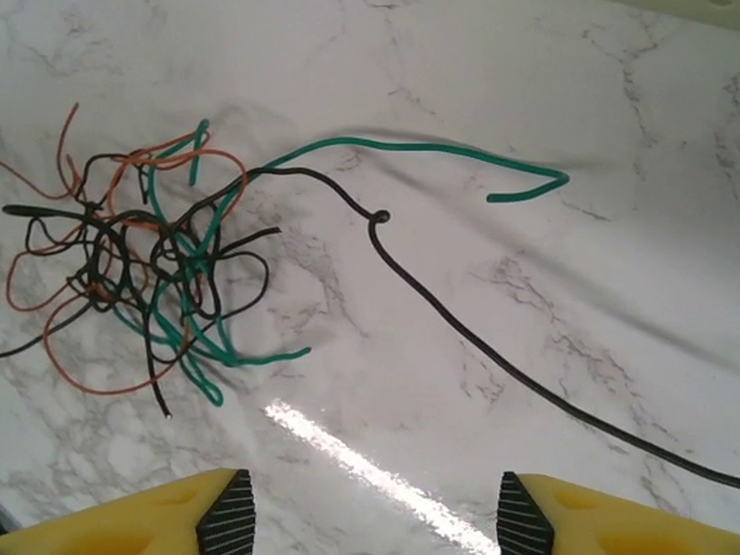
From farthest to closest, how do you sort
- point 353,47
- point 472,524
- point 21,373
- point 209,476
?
1. point 21,373
2. point 353,47
3. point 472,524
4. point 209,476

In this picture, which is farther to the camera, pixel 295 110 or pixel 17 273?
pixel 17 273

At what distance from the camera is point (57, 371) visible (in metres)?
0.320

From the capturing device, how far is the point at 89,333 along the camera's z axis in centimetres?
31.1

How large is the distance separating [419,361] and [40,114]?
0.271m

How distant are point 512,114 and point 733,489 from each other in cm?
16.0

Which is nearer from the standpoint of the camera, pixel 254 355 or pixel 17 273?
pixel 254 355

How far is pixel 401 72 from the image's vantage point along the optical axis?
0.244m

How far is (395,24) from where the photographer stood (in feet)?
0.806

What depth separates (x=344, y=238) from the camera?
25.2cm

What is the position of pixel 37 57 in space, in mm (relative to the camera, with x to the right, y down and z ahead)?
(-199, -132, 333)

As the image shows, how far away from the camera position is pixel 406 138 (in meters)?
0.242

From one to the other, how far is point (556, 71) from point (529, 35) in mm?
19

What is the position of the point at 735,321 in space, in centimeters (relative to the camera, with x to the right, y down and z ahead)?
(12.9, 1.6, 19.3)

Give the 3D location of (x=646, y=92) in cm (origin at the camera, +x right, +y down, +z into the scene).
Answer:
(10.3, -6.9, 20.6)

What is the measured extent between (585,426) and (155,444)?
213 millimetres

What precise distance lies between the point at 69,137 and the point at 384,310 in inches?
8.55

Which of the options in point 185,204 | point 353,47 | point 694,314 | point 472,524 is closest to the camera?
point 694,314

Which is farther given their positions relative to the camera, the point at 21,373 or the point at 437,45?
the point at 21,373

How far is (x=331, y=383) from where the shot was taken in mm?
252

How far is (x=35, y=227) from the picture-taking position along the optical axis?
32.9cm

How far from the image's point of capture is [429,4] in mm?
240

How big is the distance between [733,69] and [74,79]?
1.072 ft
